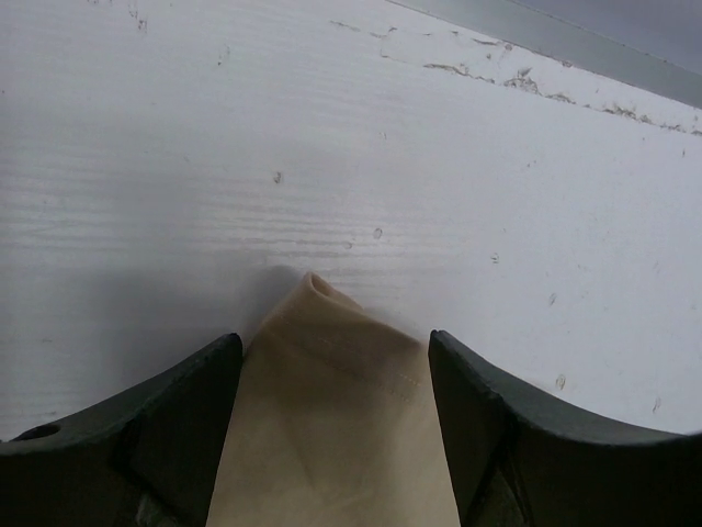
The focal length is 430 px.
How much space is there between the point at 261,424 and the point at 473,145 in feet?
0.47

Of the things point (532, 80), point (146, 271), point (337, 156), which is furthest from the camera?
point (532, 80)

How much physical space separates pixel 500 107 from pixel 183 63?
0.13m

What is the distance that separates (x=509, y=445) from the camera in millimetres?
77

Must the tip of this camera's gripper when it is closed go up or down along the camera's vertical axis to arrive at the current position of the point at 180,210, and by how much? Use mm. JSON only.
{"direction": "up", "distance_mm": 43}

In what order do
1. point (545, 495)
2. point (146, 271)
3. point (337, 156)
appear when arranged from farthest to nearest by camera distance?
point (337, 156)
point (146, 271)
point (545, 495)

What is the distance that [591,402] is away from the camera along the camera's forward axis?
23.6 centimetres

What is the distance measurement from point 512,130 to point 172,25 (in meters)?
0.14

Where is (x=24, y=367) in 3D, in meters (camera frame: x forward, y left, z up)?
(0.127, 0.100, -0.030)

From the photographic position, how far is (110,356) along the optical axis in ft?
0.45

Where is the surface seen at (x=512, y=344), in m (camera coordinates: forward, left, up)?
(0.207, -0.075, -0.037)

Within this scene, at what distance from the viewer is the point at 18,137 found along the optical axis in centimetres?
12.1

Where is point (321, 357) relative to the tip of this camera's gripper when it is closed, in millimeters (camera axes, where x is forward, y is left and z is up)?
(9, 5, -9)

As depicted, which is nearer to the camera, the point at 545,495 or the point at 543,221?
the point at 545,495

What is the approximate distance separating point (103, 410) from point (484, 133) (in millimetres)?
172

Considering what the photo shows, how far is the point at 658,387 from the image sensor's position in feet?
0.86

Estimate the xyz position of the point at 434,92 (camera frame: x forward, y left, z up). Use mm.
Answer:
(176, -32, 72)

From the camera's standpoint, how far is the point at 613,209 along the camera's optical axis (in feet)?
0.75

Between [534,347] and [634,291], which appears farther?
[634,291]

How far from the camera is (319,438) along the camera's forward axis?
6.39 inches

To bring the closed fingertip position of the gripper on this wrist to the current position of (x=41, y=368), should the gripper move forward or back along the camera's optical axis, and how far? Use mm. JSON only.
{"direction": "back", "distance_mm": 20}

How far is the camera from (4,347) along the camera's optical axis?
12.4 cm

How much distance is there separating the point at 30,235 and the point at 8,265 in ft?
0.03

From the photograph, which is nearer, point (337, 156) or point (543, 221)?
point (337, 156)

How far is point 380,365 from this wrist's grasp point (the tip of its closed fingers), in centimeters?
2.7

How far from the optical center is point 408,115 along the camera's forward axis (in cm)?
17.2

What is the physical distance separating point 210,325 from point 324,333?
0.131 ft
